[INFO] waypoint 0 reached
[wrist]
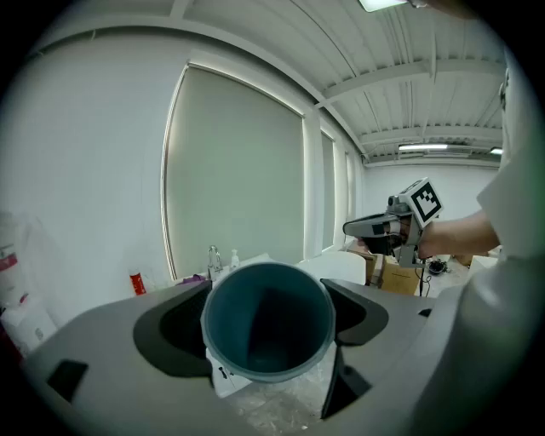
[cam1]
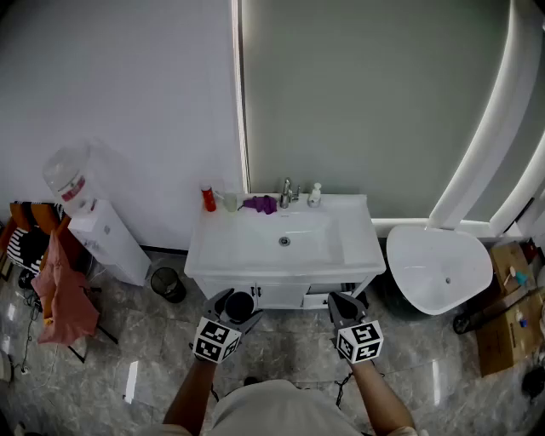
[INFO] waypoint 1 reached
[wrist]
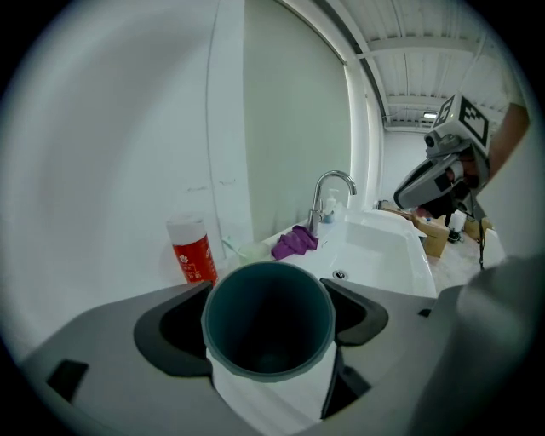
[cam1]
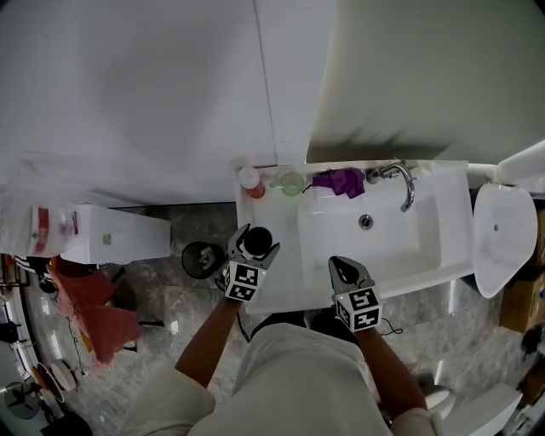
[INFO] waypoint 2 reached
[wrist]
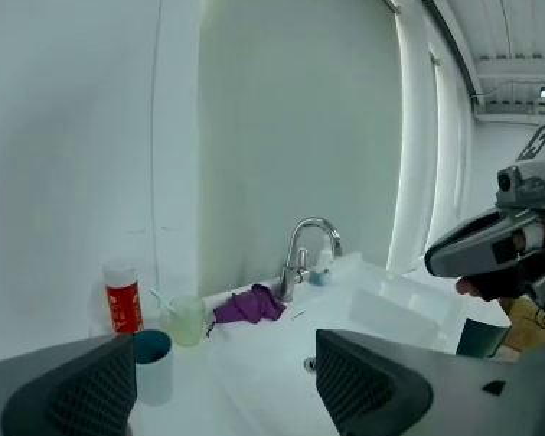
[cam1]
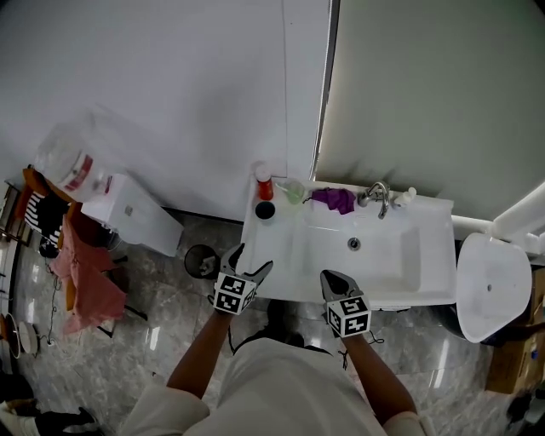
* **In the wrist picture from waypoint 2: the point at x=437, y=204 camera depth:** 2087 millimetres
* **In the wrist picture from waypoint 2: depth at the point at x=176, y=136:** 407 millimetres
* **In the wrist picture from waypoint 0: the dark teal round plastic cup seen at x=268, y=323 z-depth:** 102 millimetres
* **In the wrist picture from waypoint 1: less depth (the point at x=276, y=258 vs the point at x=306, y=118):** the point at x=276, y=258
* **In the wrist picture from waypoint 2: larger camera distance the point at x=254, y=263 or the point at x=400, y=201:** the point at x=400, y=201
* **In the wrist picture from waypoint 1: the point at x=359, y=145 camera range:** 1247 millimetres
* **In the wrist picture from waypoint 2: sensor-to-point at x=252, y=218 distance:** 752 millimetres
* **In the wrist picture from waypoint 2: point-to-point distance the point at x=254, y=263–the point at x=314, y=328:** 306 millimetres
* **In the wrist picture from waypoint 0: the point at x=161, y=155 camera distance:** 547 millimetres
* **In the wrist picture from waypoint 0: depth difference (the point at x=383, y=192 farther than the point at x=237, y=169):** 2040 millimetres
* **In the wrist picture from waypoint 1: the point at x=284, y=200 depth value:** 657 millimetres
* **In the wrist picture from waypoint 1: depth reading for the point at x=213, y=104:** 210 millimetres
